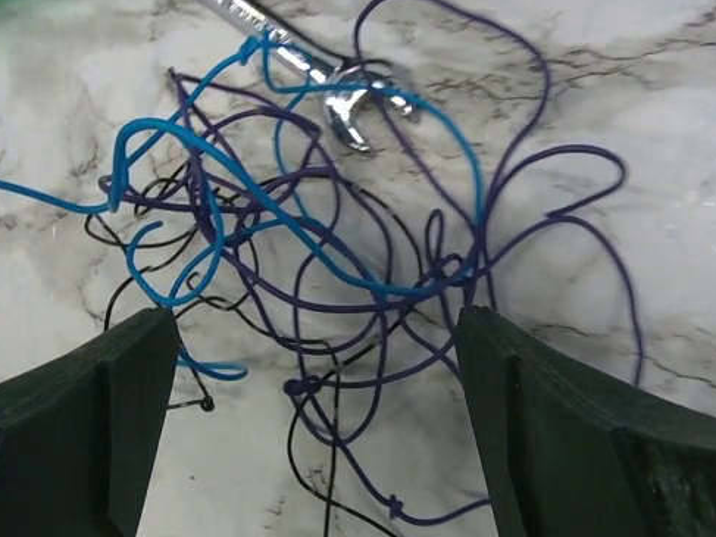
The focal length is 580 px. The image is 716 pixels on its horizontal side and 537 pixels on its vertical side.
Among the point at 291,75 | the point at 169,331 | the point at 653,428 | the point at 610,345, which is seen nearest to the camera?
the point at 653,428

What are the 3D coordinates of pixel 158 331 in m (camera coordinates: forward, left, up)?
(0.132, 0.046, -0.015)

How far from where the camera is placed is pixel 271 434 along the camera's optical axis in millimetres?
203

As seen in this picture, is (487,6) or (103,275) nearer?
(487,6)

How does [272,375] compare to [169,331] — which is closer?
[169,331]

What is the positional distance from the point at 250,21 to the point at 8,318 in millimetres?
165

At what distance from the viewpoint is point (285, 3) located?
0.635 ft

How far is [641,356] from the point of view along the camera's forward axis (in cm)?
16.3

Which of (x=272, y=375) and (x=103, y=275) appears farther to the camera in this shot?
(x=103, y=275)

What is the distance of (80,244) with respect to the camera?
229 mm

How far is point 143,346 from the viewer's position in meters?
0.122

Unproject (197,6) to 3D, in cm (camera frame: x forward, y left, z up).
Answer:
(20.5, 5.9, 9.6)

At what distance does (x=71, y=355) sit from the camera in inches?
4.21

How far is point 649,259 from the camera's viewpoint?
6.32 inches

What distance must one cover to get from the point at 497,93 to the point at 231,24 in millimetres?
98

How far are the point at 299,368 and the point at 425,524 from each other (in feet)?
0.210

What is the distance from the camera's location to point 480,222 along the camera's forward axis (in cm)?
17.5

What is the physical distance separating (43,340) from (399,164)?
0.551ft

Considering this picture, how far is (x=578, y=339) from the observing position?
0.168m

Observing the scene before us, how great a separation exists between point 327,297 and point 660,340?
0.327 ft

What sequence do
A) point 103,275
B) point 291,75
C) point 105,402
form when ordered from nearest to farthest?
point 105,402
point 291,75
point 103,275

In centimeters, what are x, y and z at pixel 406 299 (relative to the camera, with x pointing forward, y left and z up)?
(18.1, -1.5, -0.9)

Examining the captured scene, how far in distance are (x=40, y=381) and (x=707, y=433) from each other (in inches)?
3.81
